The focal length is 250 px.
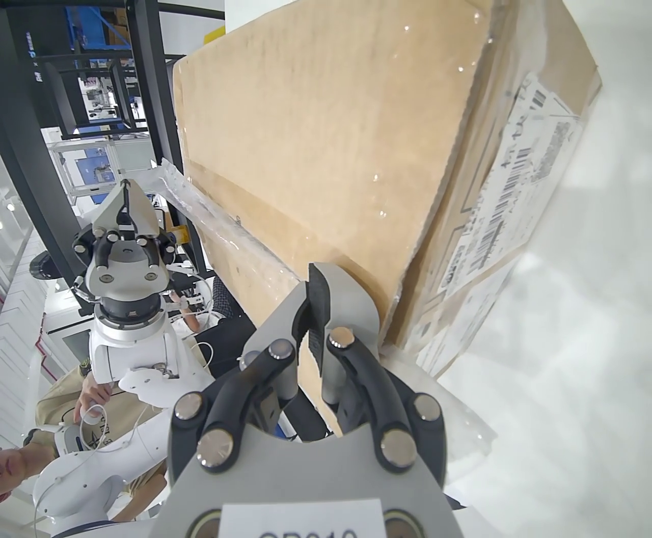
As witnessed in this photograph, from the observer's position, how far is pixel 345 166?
0.315ft

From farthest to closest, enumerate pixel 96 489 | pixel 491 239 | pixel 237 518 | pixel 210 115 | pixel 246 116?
pixel 96 489 → pixel 210 115 → pixel 246 116 → pixel 491 239 → pixel 237 518

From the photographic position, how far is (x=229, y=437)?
0.055 m

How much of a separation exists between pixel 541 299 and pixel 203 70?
32.0cm

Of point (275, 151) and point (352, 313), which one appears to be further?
point (275, 151)

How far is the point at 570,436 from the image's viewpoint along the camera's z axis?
0.631ft

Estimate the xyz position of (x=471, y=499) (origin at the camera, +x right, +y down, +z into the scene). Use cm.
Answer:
(20.4, 31.7, 30.5)

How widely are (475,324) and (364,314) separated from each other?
0.174m

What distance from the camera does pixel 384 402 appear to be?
0.209 ft

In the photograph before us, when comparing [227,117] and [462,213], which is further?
[227,117]

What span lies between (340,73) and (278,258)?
10.5 cm

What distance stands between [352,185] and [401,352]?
7.4 cm

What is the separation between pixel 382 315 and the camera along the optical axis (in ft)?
0.340

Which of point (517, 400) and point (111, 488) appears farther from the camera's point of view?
point (111, 488)

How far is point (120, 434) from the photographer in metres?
0.787

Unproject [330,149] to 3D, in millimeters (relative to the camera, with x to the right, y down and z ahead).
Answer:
(4, -46, 98)

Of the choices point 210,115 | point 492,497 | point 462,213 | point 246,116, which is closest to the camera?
point 462,213

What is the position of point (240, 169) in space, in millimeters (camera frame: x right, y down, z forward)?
(-55, -64, 165)

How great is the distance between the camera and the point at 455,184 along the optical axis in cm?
7.1

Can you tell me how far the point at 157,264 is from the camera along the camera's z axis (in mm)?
251

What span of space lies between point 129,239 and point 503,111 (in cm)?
29.7

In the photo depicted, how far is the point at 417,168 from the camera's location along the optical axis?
77mm

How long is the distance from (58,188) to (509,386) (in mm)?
1111
